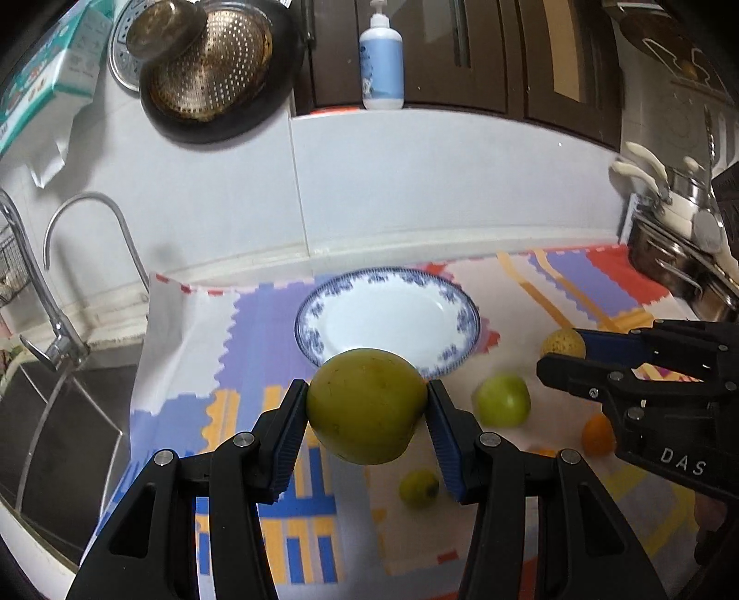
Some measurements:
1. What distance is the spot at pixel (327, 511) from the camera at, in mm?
171 millimetres.
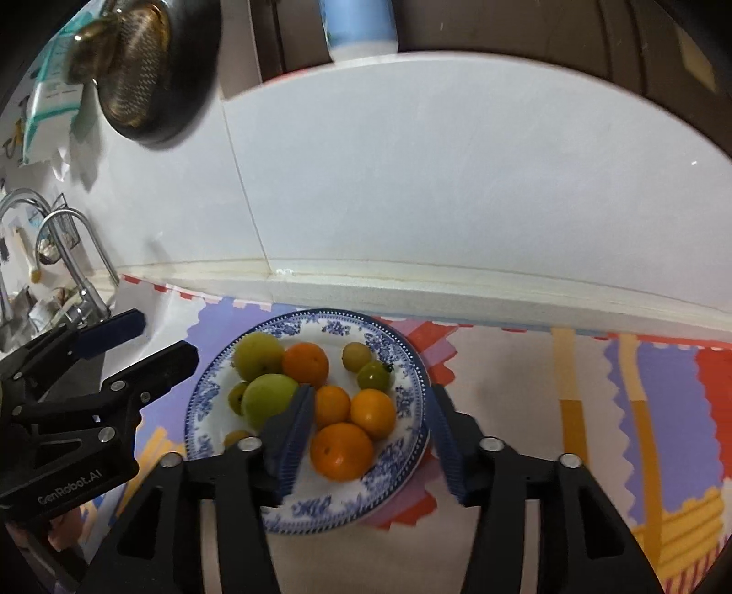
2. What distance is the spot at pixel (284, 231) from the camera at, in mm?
271 millimetres.
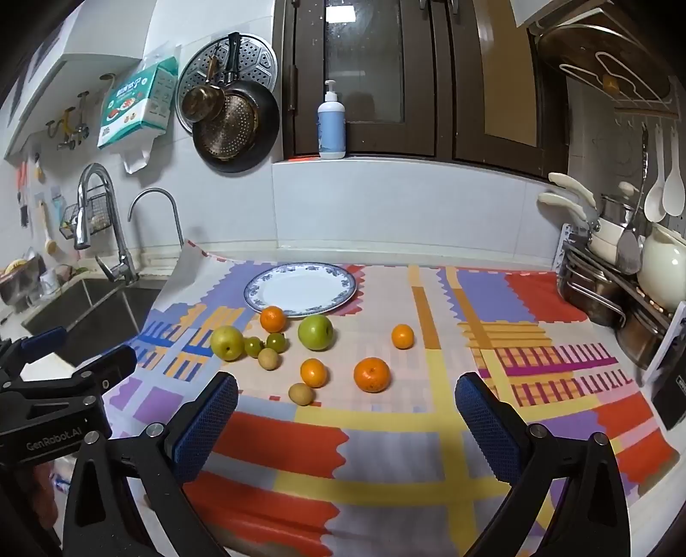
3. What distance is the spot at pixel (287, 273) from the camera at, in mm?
573 millimetres.
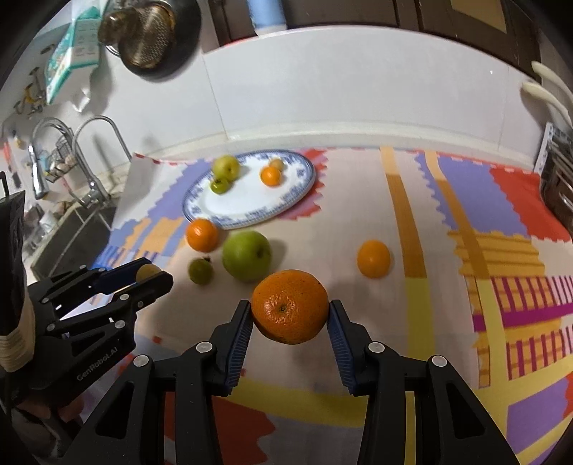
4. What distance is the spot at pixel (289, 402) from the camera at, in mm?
137 millimetres.
